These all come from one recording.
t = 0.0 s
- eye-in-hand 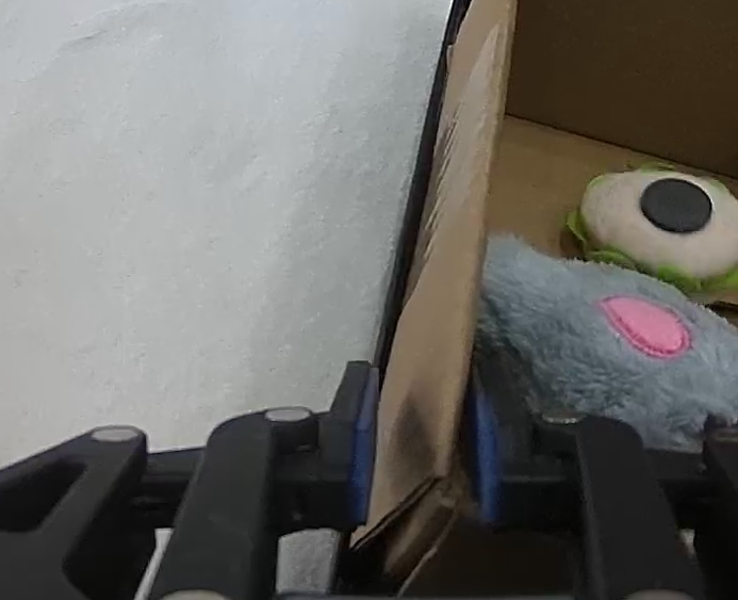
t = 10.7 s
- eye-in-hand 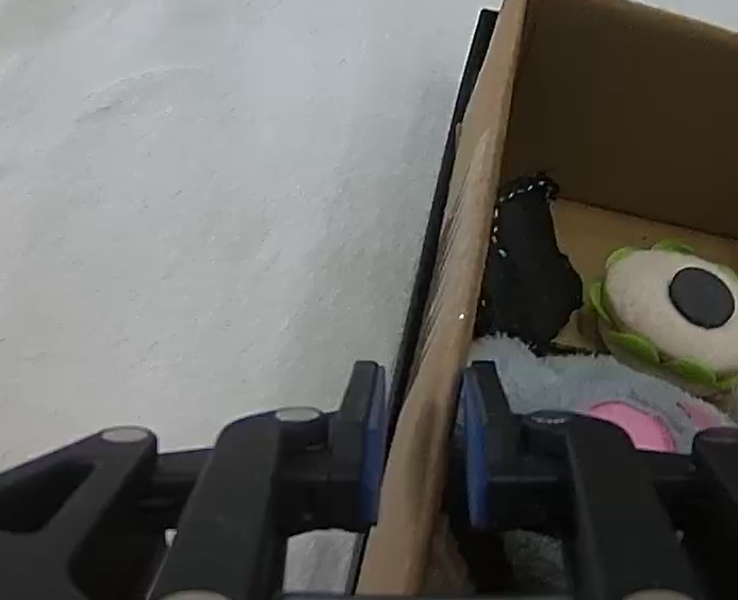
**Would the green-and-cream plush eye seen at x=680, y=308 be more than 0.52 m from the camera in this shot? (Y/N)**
N

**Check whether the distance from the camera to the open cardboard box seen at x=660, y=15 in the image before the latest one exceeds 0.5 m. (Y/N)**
N

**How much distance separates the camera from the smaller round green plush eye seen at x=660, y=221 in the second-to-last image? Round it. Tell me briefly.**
Estimated at 0.24 m.

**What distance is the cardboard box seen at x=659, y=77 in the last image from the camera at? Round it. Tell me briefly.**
Roughly 0.24 m from the viewpoint.

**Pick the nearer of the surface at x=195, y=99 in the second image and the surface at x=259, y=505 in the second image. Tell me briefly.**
Going with the surface at x=259, y=505 in the second image.

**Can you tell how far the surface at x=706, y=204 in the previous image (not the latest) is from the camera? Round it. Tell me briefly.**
Maybe 0.24 m.

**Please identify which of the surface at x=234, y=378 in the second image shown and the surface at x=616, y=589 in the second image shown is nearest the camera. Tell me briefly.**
the surface at x=616, y=589 in the second image shown

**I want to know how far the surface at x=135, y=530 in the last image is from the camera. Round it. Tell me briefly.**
Close to 0.09 m.

